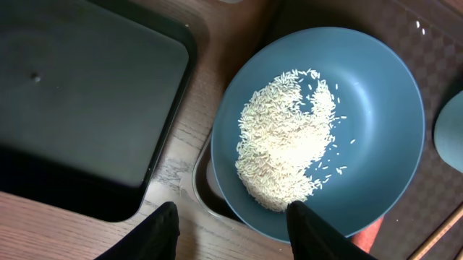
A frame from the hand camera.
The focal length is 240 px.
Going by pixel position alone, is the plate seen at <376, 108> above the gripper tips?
yes
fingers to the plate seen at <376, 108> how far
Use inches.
8.5
